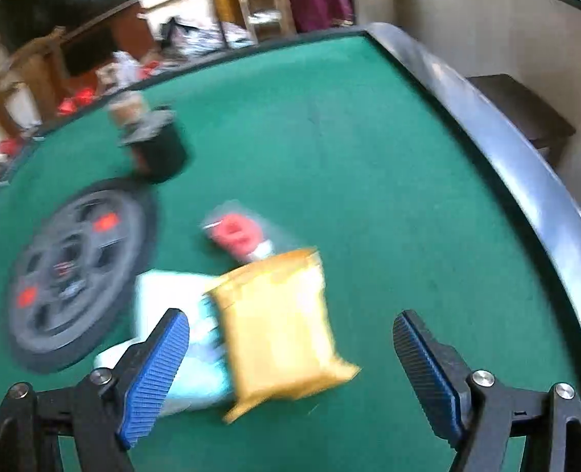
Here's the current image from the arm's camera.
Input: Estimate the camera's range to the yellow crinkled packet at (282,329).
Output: Roughly 15.1 cm
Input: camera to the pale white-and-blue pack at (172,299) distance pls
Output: Roughly 16.3 cm
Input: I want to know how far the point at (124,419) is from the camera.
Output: Roughly 5.7 cm
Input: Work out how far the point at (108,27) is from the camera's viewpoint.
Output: Roughly 154.5 cm
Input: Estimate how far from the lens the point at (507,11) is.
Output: Roughly 69.9 cm
